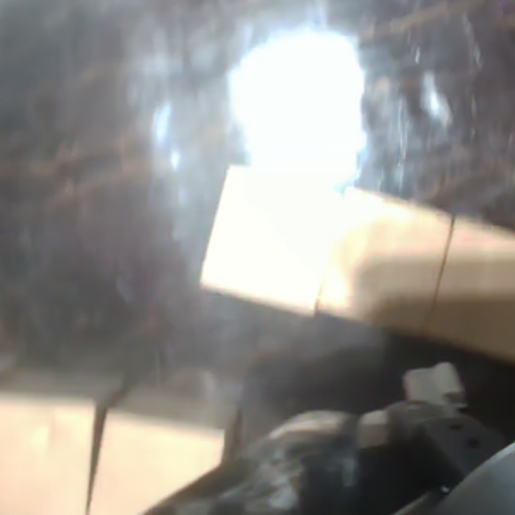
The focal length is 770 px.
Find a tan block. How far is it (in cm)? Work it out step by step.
Location: (378, 290)
Endpoints: (370, 322), (400, 203)
Apparent size = √((400 − 370)² + (322 − 203)²) = 123 px
Real size ≈ 5.3 cm
Distance from the camera = focal length × real size / apparent size = 770 × 5.3 / 123 = 33.2 cm
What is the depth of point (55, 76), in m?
0.368
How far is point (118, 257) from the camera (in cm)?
37.1
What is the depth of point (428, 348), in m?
0.378
